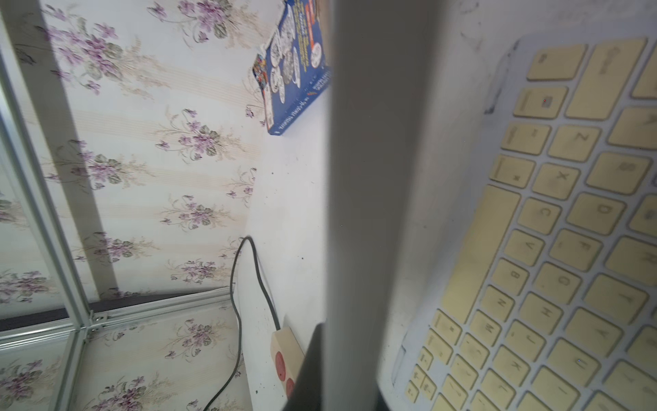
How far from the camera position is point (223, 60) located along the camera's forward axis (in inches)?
18.48

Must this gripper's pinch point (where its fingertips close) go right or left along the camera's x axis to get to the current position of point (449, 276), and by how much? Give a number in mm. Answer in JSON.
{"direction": "right", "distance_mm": 83}

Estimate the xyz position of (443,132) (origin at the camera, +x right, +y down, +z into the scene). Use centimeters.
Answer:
(8.2, -4.9, 16.7)

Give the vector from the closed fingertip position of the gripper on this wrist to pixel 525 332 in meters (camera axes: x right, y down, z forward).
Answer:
(0.107, 0.015, 0.032)

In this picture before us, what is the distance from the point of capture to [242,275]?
706mm

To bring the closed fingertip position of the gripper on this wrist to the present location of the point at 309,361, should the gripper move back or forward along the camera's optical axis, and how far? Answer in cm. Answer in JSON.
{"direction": "back", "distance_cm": 2.4}

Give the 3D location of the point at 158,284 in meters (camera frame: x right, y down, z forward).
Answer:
(-0.564, 0.244, 0.752)

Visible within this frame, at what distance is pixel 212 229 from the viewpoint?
0.699 metres

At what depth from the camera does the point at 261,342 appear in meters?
0.538

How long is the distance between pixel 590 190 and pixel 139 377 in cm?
93.1

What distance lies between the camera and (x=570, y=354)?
112 mm

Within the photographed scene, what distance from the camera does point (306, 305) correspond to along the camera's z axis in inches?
13.70

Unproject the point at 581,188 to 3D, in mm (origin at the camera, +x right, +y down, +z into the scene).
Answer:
(119, -7, 109)

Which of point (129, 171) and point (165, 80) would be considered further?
point (129, 171)

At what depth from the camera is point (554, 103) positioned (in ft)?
0.382

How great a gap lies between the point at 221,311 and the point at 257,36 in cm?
80.6

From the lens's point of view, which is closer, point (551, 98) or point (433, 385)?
point (551, 98)

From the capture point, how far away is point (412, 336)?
0.189 m

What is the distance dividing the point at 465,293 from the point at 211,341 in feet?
2.767

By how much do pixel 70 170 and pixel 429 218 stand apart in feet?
2.271

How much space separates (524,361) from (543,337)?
0.060ft

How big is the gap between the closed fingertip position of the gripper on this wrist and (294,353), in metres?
0.311

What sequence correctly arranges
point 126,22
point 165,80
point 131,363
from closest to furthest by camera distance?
1. point 126,22
2. point 165,80
3. point 131,363

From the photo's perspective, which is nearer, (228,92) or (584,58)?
(584,58)

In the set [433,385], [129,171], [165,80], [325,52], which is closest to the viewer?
[433,385]

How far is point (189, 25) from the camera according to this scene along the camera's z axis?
42.0 cm

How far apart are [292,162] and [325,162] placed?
0.346 feet
